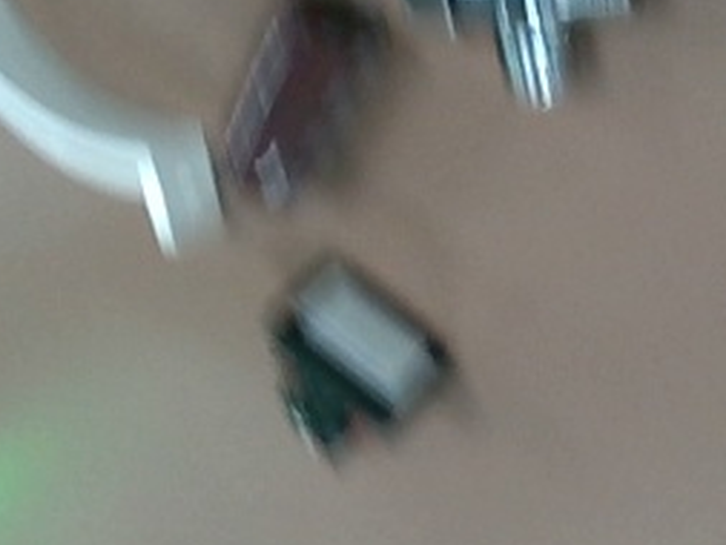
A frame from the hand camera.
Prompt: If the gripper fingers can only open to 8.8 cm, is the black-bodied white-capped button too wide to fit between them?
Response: No

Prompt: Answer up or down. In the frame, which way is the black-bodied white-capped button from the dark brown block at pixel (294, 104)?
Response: Down

